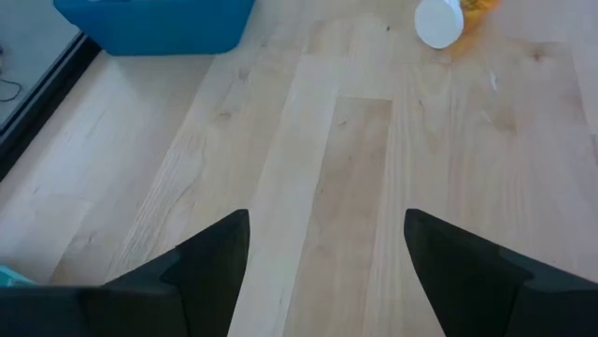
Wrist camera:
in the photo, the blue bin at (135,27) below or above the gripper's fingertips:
Above.
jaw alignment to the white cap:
Right: 11 centimeters and up: 9 centimeters.
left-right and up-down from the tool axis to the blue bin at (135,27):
Left: 18 centimeters and up: 9 centimeters.
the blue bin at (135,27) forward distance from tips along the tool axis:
24 centimeters.
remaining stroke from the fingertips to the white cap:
18 centimeters.
